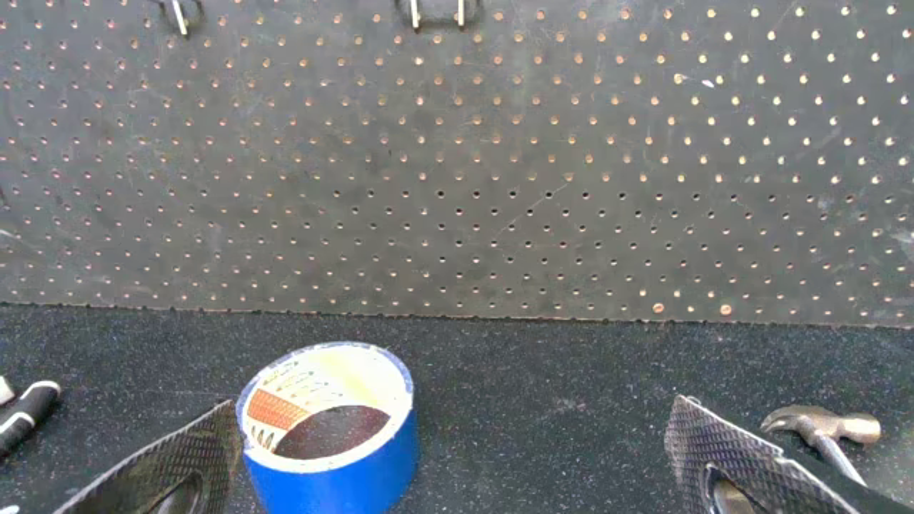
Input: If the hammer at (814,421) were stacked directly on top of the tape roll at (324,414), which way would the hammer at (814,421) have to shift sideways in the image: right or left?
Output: left
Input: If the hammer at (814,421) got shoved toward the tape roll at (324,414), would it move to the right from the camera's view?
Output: no
